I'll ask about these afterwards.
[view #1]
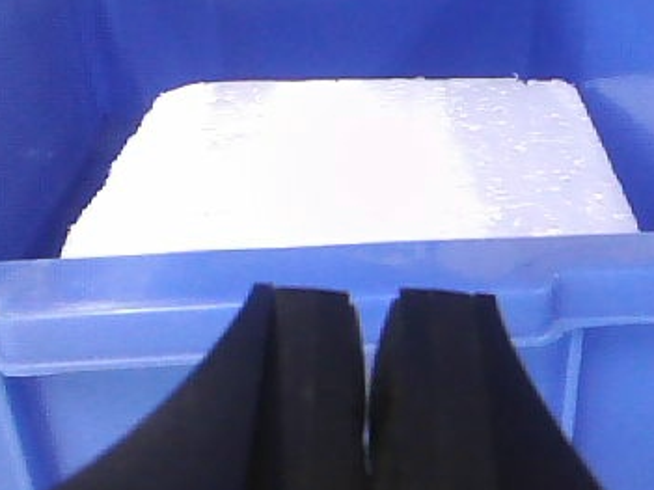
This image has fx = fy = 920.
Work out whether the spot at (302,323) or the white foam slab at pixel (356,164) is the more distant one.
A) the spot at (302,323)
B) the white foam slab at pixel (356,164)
B) the white foam slab at pixel (356,164)
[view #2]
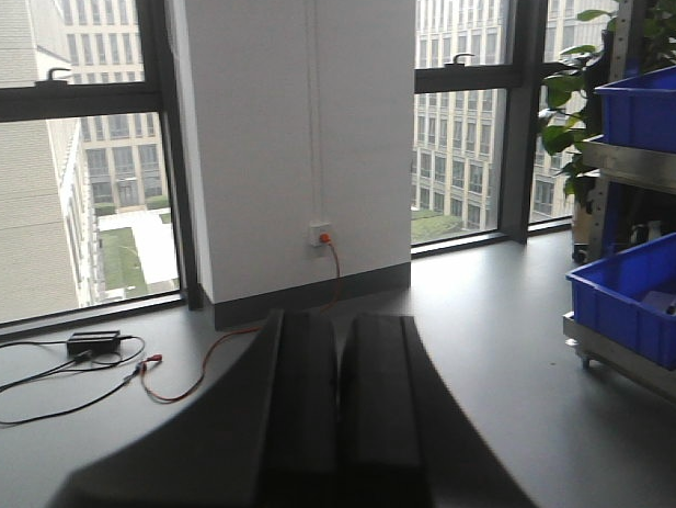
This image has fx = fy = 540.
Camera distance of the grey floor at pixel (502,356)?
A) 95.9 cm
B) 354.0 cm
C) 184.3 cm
C) 184.3 cm
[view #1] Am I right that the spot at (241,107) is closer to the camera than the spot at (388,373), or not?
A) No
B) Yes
A) No
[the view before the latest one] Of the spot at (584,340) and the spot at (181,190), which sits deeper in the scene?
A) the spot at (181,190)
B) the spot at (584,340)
A) the spot at (181,190)
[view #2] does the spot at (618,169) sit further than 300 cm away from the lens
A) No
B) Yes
A) No
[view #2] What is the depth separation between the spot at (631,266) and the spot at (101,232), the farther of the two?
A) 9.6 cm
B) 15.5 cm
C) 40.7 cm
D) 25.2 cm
C) 40.7 cm
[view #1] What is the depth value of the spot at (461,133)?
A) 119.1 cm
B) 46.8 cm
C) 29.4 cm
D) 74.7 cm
B) 46.8 cm
